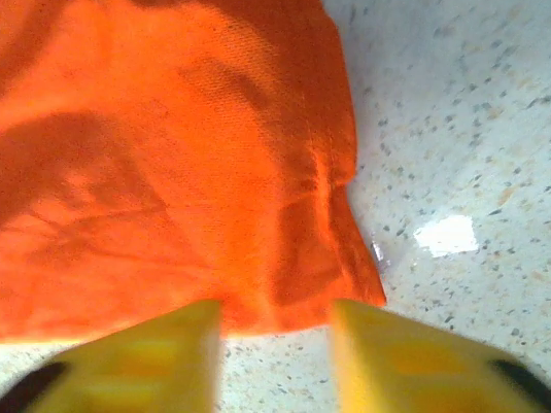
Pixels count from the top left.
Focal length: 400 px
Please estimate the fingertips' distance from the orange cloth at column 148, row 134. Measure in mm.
101
